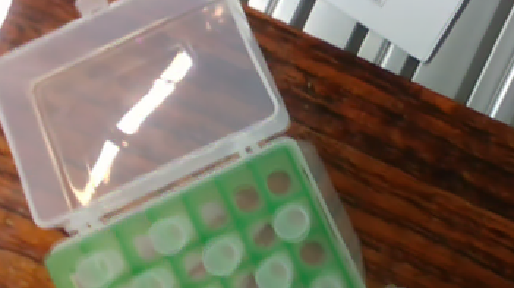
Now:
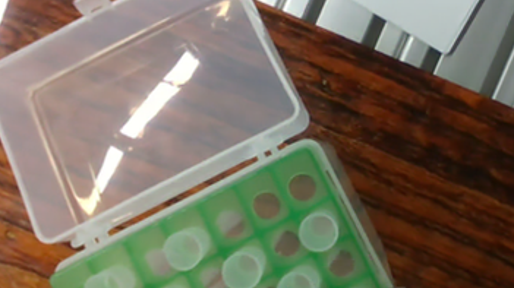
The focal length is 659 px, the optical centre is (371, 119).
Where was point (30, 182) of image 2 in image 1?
[29, 169]
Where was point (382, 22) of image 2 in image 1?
[365, 30]
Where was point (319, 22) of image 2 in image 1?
[306, 28]
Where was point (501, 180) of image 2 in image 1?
[473, 183]
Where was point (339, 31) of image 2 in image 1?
[323, 37]
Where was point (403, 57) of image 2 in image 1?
[384, 64]
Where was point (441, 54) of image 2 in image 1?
[419, 62]
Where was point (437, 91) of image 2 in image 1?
[414, 97]
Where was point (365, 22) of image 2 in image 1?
[349, 29]
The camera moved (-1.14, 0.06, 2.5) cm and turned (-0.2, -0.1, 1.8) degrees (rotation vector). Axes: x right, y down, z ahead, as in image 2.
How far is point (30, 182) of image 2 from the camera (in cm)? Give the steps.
Same point in image 1: (29, 169)
Lens distortion: small
With the camera's turn undone = (29, 169) rotated by (0.2, 0.1, -1.8) degrees = (32, 177)
Shift in y = 177 - 182 = -5 px, too small to triangulate
Depth by eye ≈ 29.4 cm
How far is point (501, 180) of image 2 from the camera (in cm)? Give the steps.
Same point in image 1: (473, 183)
Lens distortion: small
With the camera's turn undone = (473, 183) rotated by (0.2, 0.1, -1.8) degrees = (476, 177)
Shift in x = 476 - 501 = -25 px
Pixels from centre = 476 - 371 = 105 px
Depth = (focal length * move right - pixels from centre * move ahead) / shift = (659 * (-1.14) - 105 * 2.5) / (-25) = (-751.26 - 262.5) / (-25) = -1013.76 / (-25) = 40.6 cm
